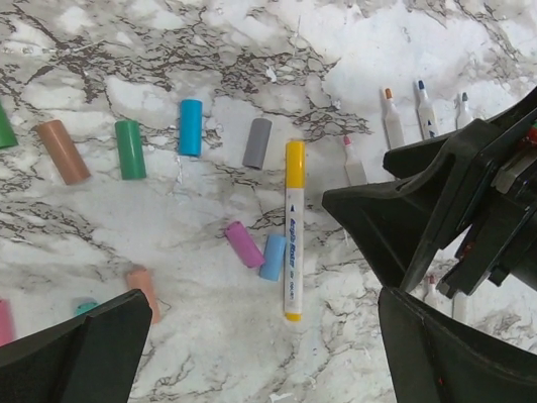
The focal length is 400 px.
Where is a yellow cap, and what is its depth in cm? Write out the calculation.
Location: (295, 148)
Endpoints: (295, 141), (295, 187)
Apparent size = 187 - 141 = 46 px
True size ≈ 3.0 cm
Distance from the camera = focal length * true size / apparent size = 400 * 3.0 / 46 = 26.1 cm
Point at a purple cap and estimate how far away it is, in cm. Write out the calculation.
Location: (241, 241)
Endpoints: (230, 224), (257, 266)
Apparent size = sqrt((257 - 230)^2 + (266 - 224)^2) = 50 px
True size ≈ 3.2 cm
Distance from the camera = focal length * true size / apparent size = 400 * 3.2 / 50 = 25.6 cm
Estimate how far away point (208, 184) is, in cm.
24.1
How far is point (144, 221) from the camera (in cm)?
22.5
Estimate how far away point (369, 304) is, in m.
0.325
